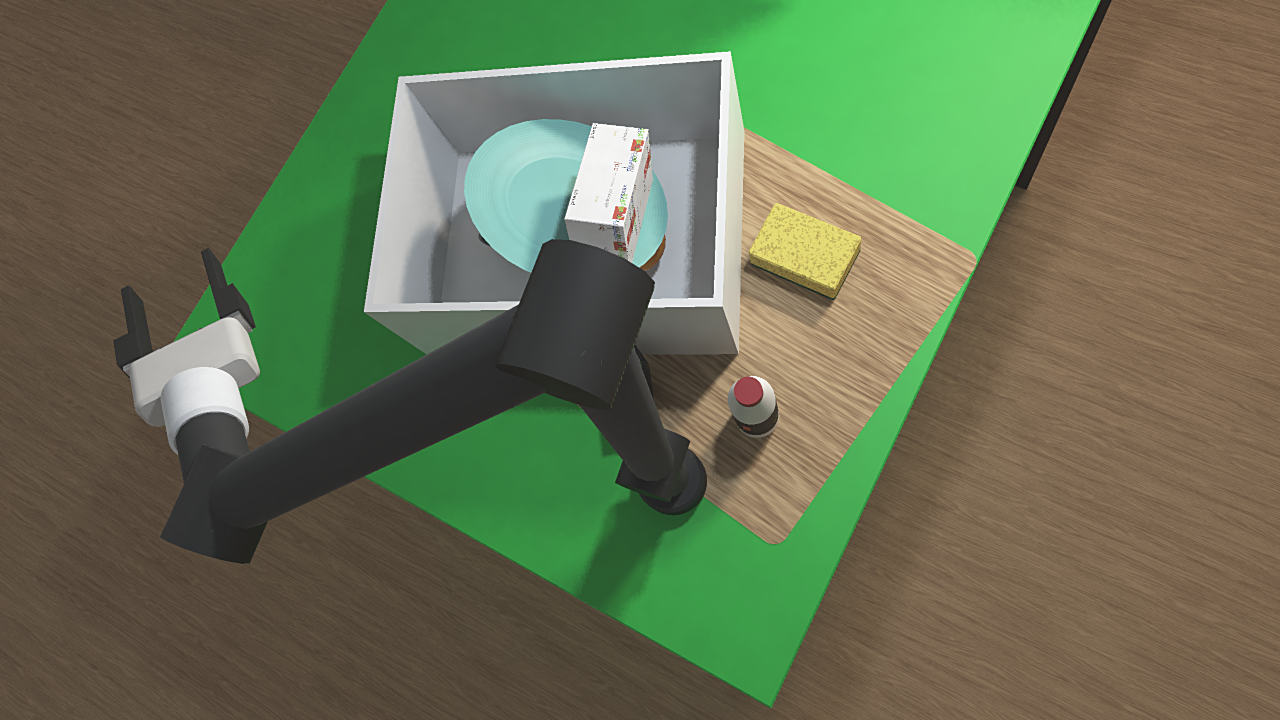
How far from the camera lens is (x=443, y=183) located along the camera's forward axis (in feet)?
3.851

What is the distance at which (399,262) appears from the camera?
41.45 inches

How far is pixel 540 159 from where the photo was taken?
1.060 metres

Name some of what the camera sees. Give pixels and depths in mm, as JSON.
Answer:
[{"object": "bottle", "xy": [753, 406], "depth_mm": 933}, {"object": "box", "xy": [611, 190], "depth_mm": 926}]

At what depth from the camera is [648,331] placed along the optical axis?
1001 millimetres

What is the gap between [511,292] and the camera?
1148 mm

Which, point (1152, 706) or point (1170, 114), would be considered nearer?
point (1152, 706)

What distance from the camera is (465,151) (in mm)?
1221

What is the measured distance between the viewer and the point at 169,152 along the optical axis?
253.1 cm

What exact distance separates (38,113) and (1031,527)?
294.9cm

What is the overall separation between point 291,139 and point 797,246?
6.153 ft

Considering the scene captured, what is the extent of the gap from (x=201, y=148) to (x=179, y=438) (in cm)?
218.2

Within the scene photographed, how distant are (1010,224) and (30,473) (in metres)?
2.508

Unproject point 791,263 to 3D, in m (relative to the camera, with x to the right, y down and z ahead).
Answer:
(0.178, -0.113, 1.046)

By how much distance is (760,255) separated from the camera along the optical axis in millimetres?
1056

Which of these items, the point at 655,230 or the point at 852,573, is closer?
the point at 655,230

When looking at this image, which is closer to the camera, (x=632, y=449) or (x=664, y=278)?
(x=632, y=449)

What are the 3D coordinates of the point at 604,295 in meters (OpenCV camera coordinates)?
(-0.017, -0.030, 0.415)
